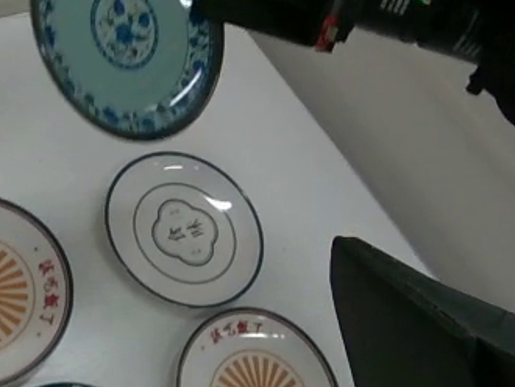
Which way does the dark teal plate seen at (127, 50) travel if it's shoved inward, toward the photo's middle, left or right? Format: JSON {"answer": "right"}
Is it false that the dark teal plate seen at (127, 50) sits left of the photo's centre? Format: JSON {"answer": "no"}
